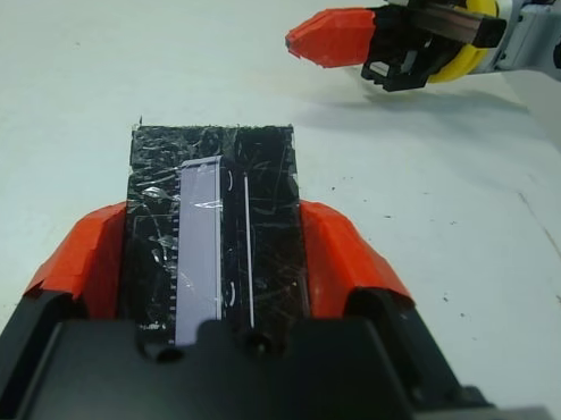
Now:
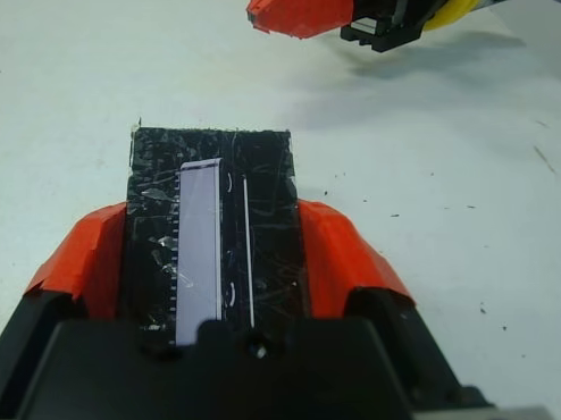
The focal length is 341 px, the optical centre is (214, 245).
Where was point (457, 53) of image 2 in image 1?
[471, 112]
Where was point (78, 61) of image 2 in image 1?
[153, 62]
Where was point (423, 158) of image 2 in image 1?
[417, 181]
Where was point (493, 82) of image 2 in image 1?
[497, 139]
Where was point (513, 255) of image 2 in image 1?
[476, 265]
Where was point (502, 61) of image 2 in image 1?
[511, 125]
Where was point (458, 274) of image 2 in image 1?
[424, 267]
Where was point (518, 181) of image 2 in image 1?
[497, 214]
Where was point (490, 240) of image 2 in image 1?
[459, 250]
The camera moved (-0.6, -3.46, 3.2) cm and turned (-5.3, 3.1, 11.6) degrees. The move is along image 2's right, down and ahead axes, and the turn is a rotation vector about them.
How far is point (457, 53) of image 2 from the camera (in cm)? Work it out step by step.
Match in image 1: (471, 112)
Lens distortion: small
Without the rotation = (471, 112) rotated by (5.3, -3.1, -11.6) degrees = (420, 31)
Shift in x = 420 - 457 = -37 px
Pixels from centre = 420 - 214 = 206 px
Depth = (focal length * move right - pixels from centre * move ahead) / shift = (341 * (-0.6) - 206 * 3.2) / (-37) = (-204.6 - 659.2) / (-37) = -863.8 / (-37) = 23.3 cm
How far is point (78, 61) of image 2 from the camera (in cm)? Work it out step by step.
Match in image 1: (153, 62)
Lens distortion: small
Without the rotation = (153, 62) rotated by (5.3, -3.1, -11.6) degrees = (88, 36)
Shift in y = 36 - 61 = -25 px
Pixels from centre = 36 - 245 = -209 px
Depth = (focal length * move down - pixels from centre * move ahead) / shift = (341 * (-3.46) - (-209) * 3.2) / (-25) = (-1179.86 - (-668.8)) / (-25) = -511.06 / (-25) = 20.4 cm
